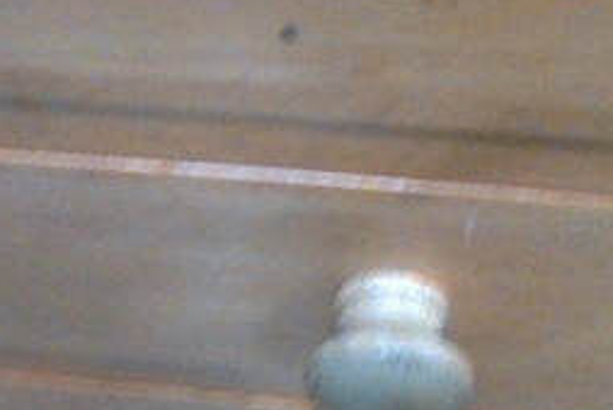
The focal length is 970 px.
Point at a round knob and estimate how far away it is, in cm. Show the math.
Pixel: (386, 374)
Endpoints: (318, 351), (459, 351)
Size in the image = 459 − 318 = 141 px
Real size ≈ 2.1 cm
Depth = focal length × real size ÷ size in the image = 970 × 2.1 ÷ 141 = 14.4 cm
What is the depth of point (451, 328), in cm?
15.7
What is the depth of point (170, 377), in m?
0.18
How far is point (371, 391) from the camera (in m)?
0.15
